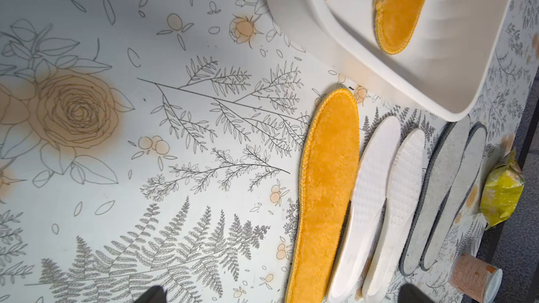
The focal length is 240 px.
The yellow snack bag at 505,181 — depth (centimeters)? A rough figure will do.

45 cm or so.

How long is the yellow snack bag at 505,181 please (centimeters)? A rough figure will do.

around 15 cm

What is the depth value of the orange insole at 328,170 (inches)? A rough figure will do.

Looks like 10 in.

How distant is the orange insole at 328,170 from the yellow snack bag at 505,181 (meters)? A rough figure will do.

Approximately 0.43 m.

